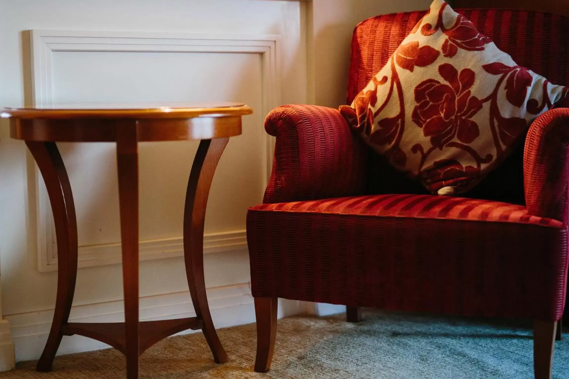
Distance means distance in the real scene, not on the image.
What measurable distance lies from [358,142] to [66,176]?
73 centimetres

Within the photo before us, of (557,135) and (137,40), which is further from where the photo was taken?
(137,40)

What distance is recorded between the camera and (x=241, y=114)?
65.1 inches

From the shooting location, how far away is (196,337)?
80.4 inches

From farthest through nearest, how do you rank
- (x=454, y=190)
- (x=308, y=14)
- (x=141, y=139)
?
(x=308, y=14) > (x=454, y=190) > (x=141, y=139)

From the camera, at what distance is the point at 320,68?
221cm

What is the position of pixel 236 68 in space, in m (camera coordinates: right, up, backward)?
(-0.13, 0.34, -2.11)

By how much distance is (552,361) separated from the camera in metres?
1.56

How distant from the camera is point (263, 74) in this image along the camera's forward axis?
2149 millimetres

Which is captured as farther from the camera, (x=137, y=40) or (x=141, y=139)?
(x=137, y=40)

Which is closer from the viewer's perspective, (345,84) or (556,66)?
(556,66)

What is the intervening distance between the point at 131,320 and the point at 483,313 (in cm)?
73

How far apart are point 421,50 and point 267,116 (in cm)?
44

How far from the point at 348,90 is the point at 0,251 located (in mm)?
1021

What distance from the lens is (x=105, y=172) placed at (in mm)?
1976

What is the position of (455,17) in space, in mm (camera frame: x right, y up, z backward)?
(428, 432, -1871)

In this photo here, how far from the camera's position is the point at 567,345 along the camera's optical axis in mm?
1880

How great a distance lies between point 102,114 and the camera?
4.77 ft

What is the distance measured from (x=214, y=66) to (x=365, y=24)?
45 cm

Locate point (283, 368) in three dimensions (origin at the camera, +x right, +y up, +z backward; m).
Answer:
(0.00, -0.42, -1.76)

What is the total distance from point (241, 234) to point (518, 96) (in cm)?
86

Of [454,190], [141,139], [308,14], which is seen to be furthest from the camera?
[308,14]

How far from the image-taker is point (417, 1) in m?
2.38
